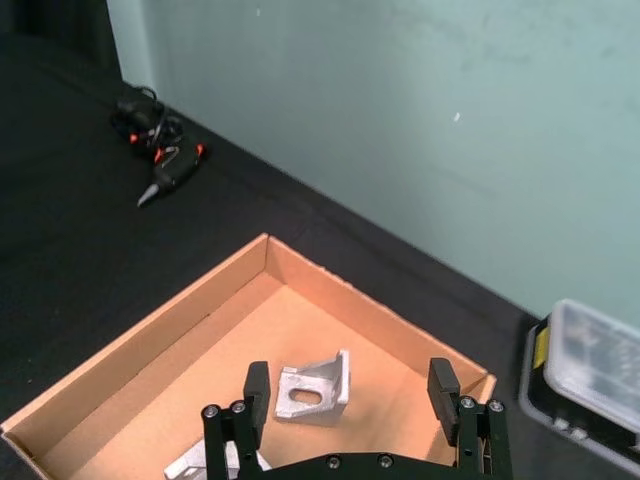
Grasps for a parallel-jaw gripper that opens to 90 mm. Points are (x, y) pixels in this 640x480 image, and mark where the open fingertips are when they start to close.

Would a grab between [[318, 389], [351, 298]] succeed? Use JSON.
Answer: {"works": false, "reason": "slips"}

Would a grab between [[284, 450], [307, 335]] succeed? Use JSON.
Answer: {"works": false, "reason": "misses"}

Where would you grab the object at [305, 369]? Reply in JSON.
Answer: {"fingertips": [[299, 453], [345, 342]]}

